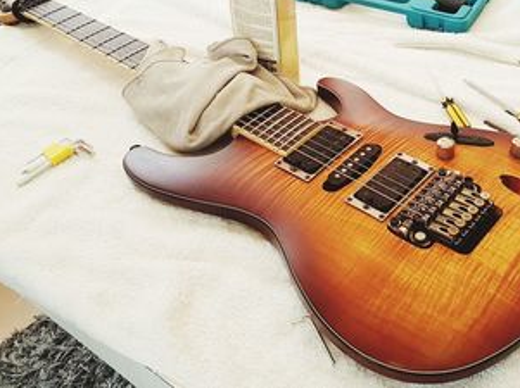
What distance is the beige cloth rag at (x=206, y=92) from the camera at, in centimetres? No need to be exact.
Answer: ~100 cm
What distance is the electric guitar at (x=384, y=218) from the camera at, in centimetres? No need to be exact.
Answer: ~87 cm
